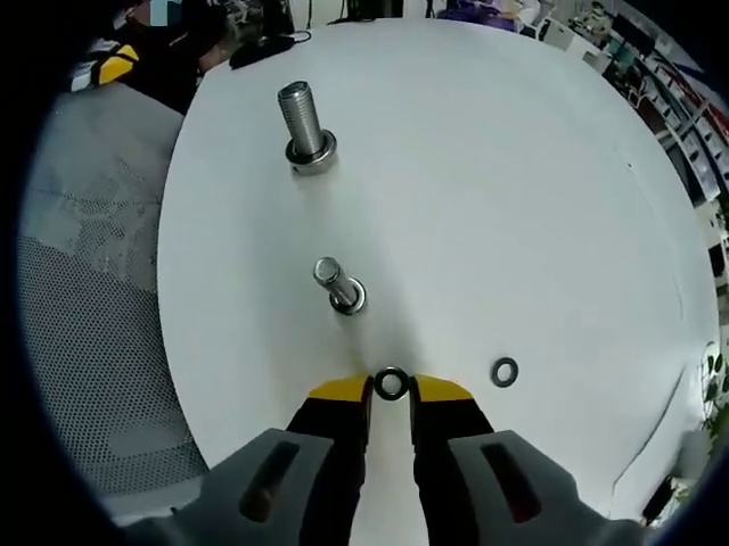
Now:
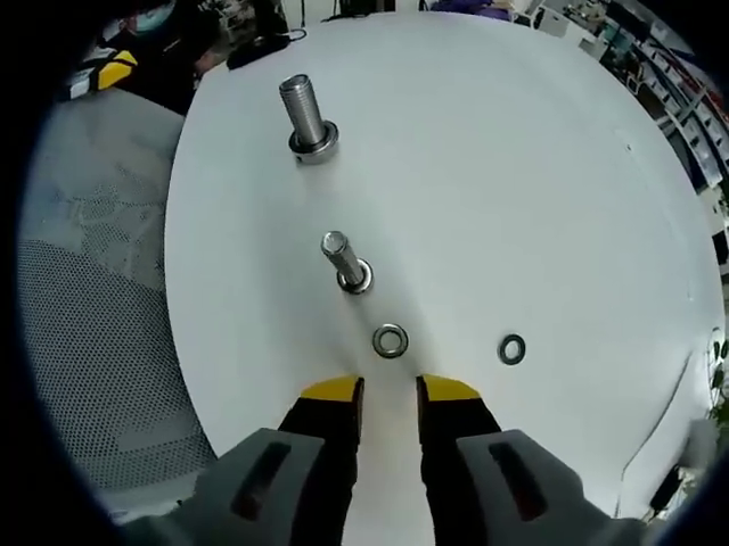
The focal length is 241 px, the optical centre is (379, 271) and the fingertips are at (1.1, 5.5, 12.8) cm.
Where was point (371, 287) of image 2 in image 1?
[365, 306]
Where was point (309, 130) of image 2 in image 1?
[306, 139]
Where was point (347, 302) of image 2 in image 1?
[340, 321]
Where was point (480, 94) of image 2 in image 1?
[483, 109]
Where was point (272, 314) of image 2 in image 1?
[263, 328]
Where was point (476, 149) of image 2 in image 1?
[477, 166]
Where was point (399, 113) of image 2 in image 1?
[400, 124]
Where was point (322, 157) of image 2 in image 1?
[320, 168]
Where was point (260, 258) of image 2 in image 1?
[252, 270]
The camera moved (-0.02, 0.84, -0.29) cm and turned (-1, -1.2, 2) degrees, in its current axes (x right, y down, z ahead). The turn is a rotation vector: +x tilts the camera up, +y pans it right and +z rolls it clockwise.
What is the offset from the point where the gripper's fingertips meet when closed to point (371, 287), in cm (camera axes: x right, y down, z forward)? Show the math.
In image 1: (365, 306)
Lens distortion: small
Corrected for the turn = (365, 306) rotated by (1, 1.2, -2) degrees = (371, 302)
Shift in y = 302 − 287 = 15 px
Pixels from centre = 302 − 271 = 31 px
Depth = (focal length × move down − pixels from centre × move ahead) / shift = (241 × 0.84 − 31 × (-0.29)) / 15 = (202.44 − (-8.99)) / 15 = 211.43 / 15 = 14.1 cm
Right of the camera = (x − centre x) × depth / focal length = (371 − 379) × 14.1 / 241 = -0.5 cm
Down from the camera = (y − centre y) × depth / focal length = (287 − 271) × 14.1 / 241 = 0.9 cm
From the fingertips = (right, down, depth) − fingertips = (-0.5, 0.9, 14.1) − (1.1, 5.5, 12.8) = (-1.6, -4.6, 1.3) cm
Would the fingertips close on that exact spot? no
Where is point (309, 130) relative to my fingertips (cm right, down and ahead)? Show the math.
In image 1: (306, 139)
Lens distortion: too large to triangulate
Estimated depth ≈ 13.4 cm
Right of the camera ≈ -4.6 cm
Down from the camera ≈ -9.3 cm
From the fingertips = (right, down, depth) − fingertips = (-4.6, -9.3, 13.4) − (1.1, 5.5, 12.8) = (-5.7, -14.8, 0.6) cm
Would the fingertips close on that exact spot? no
